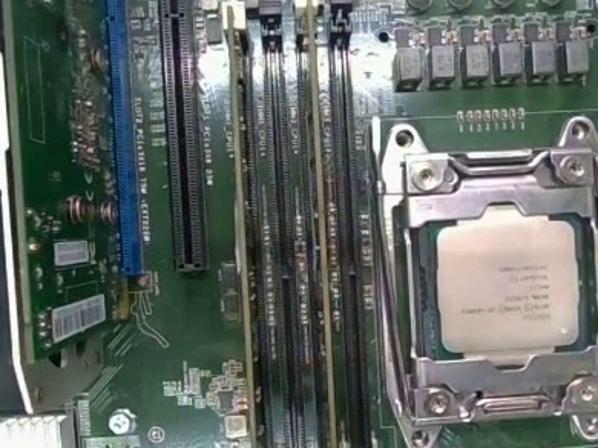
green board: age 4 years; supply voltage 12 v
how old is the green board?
the green board is 4 years old.
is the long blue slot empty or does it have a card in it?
it looks empty
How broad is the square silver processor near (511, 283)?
Measured across, the square silver processor near (511, 283) comes to 4 centimetres.
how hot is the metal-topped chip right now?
i can't tell its temperature from a photo.
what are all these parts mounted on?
they're mounted on a green circuit board.
